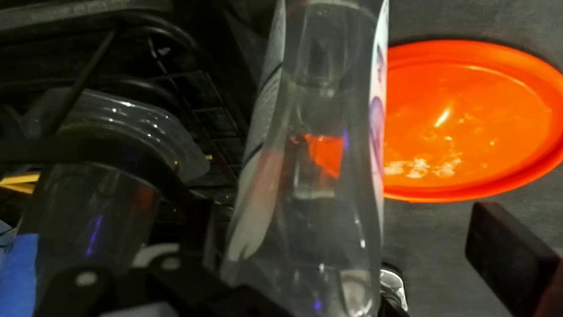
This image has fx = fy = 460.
please estimate depth for the surface at (x=469, y=15) Roughly 23.6 centimetres from the viewpoint.
Let me know the depth of the dish soap bottle @ (x=322, y=121). Maybe 16.6 centimetres.
Depth to the surface at (x=413, y=235), please. It's roughly 44.7 centimetres from the lens.
Which is the more distant of the surface at (x=31, y=211) and the surface at (x=472, y=103)? My answer is the surface at (x=472, y=103).
